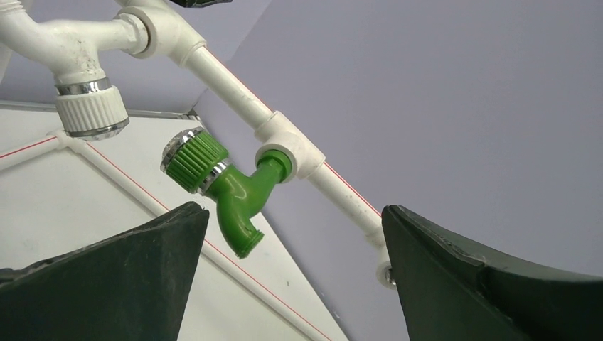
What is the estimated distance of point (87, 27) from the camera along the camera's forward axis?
189 millimetres

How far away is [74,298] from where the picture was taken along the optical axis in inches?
2.40

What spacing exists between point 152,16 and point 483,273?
26.3 cm

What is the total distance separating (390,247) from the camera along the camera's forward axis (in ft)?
0.45

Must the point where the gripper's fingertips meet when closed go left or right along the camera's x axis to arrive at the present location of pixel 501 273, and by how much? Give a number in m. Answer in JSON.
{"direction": "right", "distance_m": 0.044}

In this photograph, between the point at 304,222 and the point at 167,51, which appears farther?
the point at 304,222

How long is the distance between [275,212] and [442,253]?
75.7cm

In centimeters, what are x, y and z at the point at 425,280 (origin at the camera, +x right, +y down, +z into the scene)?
(4.1, 3.6, 9.9)

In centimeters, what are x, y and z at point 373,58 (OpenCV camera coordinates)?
(16.1, -23.8, 65.9)

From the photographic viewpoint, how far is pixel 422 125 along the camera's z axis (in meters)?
0.62

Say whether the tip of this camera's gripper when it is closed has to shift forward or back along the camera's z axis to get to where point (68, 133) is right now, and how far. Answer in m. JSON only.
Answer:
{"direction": "forward", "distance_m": 0.043}

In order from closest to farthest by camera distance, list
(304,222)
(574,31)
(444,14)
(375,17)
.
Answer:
1. (574,31)
2. (444,14)
3. (375,17)
4. (304,222)

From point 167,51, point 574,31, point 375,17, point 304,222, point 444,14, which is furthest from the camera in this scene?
point 304,222

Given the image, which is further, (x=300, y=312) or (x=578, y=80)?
(x=300, y=312)

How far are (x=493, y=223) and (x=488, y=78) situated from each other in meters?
0.27

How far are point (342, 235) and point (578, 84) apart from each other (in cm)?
51.8

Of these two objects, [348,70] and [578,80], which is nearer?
[578,80]

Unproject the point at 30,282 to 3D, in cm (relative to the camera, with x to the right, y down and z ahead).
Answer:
(-4.5, 1.9, 5.1)

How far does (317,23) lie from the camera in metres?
0.72

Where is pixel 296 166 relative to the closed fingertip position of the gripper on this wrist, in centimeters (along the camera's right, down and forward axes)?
(0.0, -2.0, 10.2)

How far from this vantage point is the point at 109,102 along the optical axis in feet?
0.64

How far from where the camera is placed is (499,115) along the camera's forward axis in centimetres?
55.1

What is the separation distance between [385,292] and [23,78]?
0.85 metres

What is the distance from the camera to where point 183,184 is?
193 mm

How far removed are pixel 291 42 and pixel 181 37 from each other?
550mm

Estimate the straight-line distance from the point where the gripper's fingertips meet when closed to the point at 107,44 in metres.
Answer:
0.17

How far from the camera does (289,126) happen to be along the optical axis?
10.89 inches
